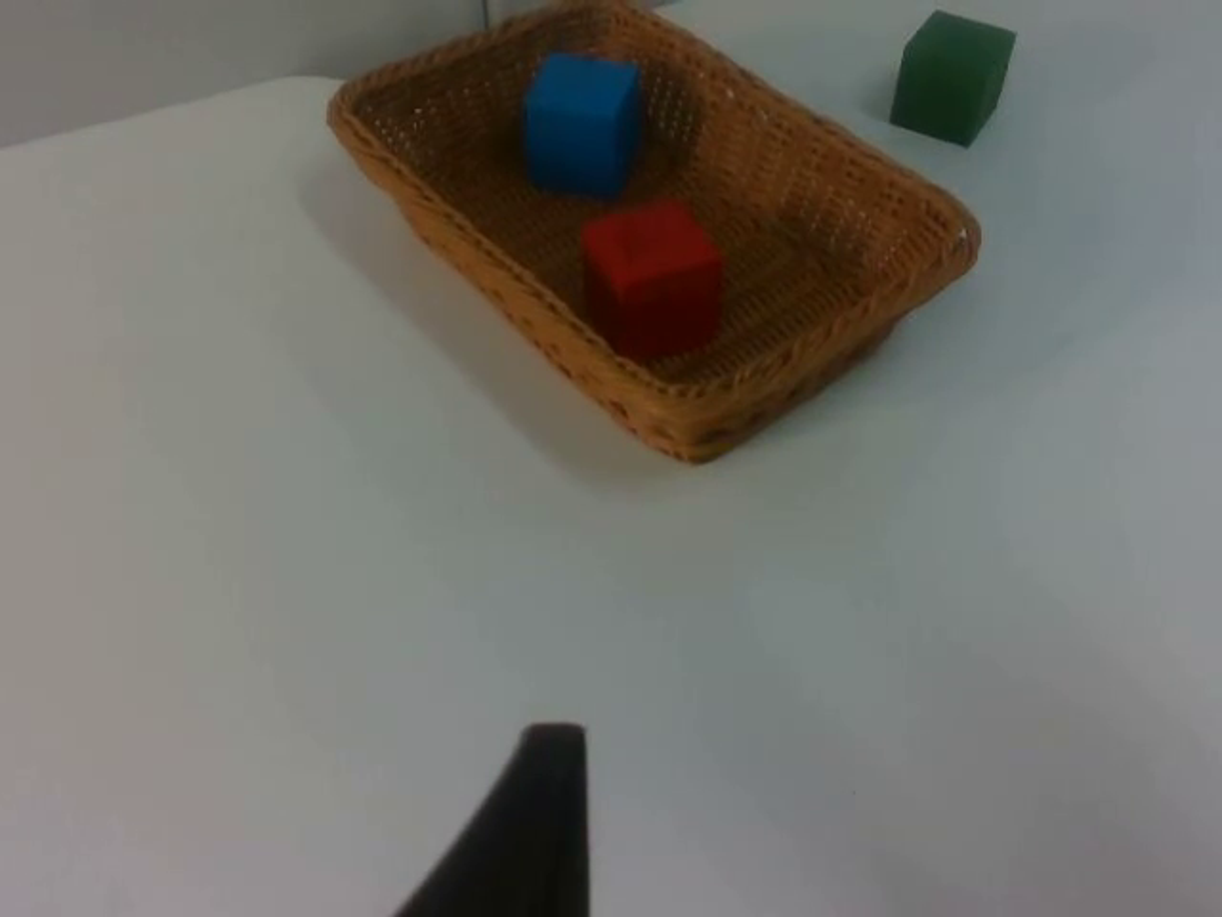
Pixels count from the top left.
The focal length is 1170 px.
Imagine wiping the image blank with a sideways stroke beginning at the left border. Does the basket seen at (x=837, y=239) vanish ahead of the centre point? No
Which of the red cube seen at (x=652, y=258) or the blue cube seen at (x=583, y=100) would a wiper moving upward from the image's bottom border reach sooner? The red cube
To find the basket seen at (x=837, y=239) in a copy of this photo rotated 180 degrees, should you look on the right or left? Left
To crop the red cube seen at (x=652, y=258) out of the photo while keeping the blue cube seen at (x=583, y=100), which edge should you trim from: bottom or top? Bottom
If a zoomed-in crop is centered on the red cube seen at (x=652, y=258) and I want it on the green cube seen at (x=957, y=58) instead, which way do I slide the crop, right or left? Right
